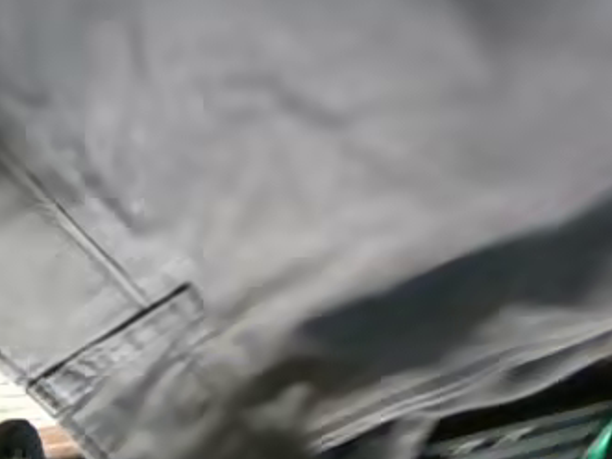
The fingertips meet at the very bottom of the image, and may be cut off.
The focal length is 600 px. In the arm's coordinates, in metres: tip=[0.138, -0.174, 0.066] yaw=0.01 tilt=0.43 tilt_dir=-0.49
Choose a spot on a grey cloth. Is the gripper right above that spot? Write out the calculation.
Grey cloth: pixel (285, 143)
Where the gripper would land: (206, 189)
Error right in the picture ≈ 0.022 m
Error up in the picture ≈ 0.009 m
Picture right, in the arm's axes = (cos(yaw), sin(yaw)) = (cos(0.01), sin(0.01)) = (1.000, 0.010)
Picture up, in the arm's axes = (-sin(yaw), cos(yaw)) = (-0.010, 1.000)
Move = error right × picture right + error up × picture up = 0.022 × (1.000, 0.010) + 0.009 × (-0.010, 1.000) = (0.022, 0.009) m
Goal = tip + move = (0.138, -0.174) + (0.022, 0.009) = (0.160, -0.165) m
Distance to move = √(0.022² + 0.009²) = 0.024 m
Lined up (within 0.02 m)? 0.024 ≥ 0.02, so no
